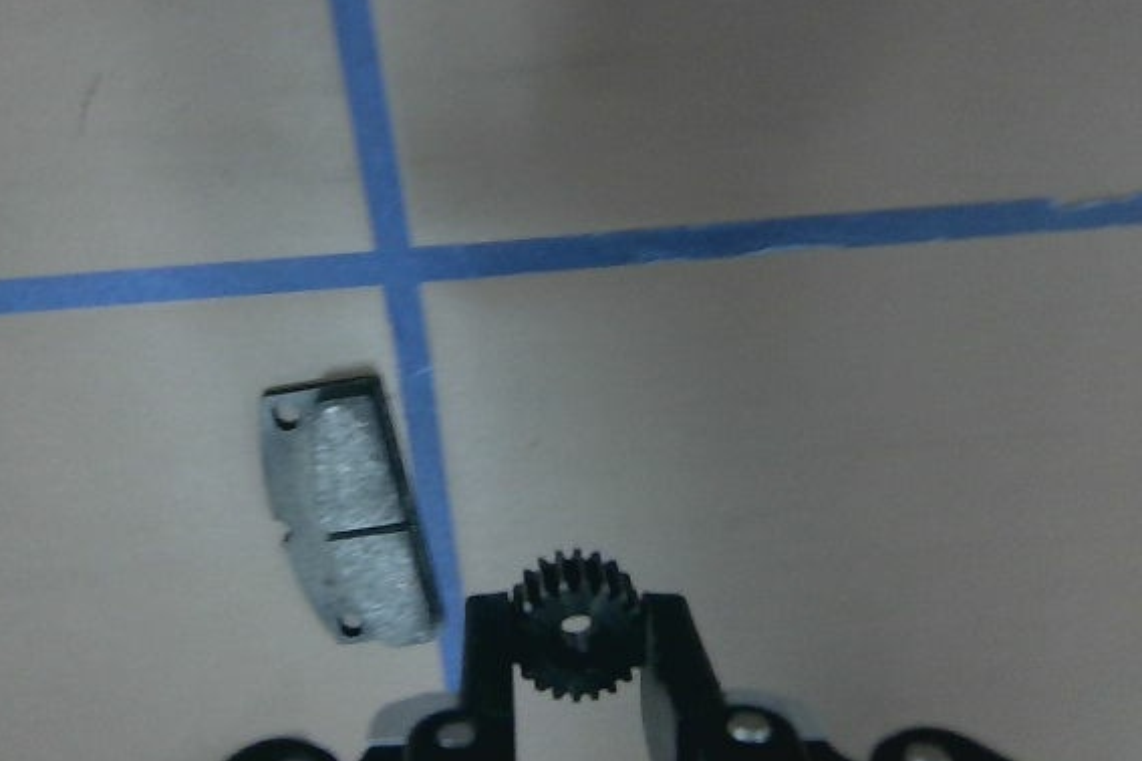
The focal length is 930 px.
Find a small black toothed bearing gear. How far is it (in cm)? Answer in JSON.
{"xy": [589, 596], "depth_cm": 14.8}
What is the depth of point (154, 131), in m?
0.238
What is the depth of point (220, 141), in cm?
24.0
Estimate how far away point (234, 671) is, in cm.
30.2
